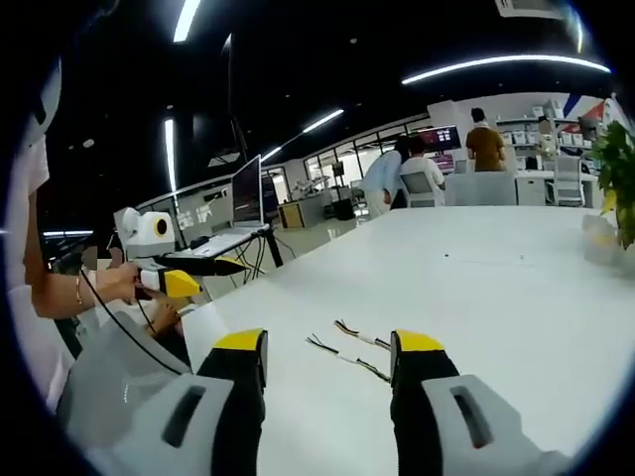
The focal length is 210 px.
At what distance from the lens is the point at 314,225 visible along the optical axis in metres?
5.220

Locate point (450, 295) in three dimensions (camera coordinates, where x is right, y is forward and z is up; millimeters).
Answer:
(242, 336, -102)

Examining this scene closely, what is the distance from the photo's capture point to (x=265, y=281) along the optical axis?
64.9cm

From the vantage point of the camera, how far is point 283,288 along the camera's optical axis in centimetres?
56.7

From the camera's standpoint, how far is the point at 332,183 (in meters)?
5.602

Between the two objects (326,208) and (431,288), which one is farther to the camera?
(326,208)

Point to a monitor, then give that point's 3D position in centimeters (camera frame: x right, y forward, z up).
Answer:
(248, 193), at (-28.8, 74.7, 18.2)

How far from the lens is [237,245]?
610 millimetres

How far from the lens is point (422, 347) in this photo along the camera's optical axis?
0.083m

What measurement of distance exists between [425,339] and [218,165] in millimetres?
5997

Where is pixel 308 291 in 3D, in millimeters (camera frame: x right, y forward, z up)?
(-40, 517, -125)

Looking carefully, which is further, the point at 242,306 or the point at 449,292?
the point at 242,306

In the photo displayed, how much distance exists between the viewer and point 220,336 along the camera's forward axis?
385mm

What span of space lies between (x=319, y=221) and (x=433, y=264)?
4889mm

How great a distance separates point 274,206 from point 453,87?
5.762 meters

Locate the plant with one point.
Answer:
[617,169]

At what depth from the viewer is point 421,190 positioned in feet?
7.337

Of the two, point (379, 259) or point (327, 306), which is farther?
point (379, 259)

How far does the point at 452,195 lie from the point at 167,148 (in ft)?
13.256
